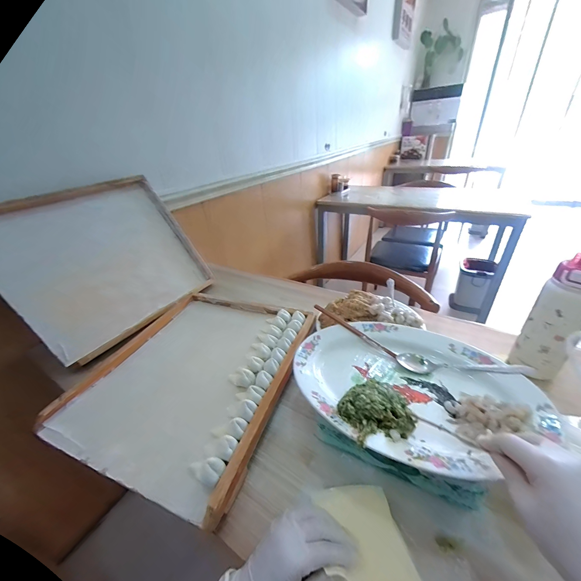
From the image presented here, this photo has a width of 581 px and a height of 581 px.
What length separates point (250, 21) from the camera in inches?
45.68

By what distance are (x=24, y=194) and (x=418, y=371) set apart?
3.280 ft

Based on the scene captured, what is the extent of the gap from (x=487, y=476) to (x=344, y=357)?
0.236 metres

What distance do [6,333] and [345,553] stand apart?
0.887 metres

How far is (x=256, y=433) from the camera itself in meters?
0.418

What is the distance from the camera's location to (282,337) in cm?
58.3

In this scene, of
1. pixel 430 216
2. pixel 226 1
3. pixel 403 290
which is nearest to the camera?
pixel 403 290

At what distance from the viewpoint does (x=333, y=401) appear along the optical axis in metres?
0.376

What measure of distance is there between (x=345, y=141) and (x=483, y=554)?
248.6 cm

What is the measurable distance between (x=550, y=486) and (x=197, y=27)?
141.5 cm

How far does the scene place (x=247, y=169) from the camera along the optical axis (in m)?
1.392

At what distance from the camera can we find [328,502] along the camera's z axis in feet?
1.107

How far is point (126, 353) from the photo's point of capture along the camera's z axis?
62.4 centimetres

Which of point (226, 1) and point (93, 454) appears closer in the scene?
point (93, 454)

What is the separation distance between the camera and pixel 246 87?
123.9 centimetres

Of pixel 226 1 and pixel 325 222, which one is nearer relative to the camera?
pixel 226 1

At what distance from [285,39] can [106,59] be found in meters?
1.203

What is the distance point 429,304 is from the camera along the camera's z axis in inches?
29.17

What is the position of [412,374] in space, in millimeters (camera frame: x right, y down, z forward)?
(202, 139, 427)

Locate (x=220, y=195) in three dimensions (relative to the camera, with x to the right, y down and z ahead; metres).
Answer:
(-0.328, -0.448, 1.231)

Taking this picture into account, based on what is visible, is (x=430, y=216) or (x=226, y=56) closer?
(x=226, y=56)

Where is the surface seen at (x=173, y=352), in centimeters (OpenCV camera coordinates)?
(-29.6, 15.7, 65.7)

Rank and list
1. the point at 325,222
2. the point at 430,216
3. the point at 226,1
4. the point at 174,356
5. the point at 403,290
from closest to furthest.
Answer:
the point at 174,356, the point at 403,290, the point at 226,1, the point at 430,216, the point at 325,222
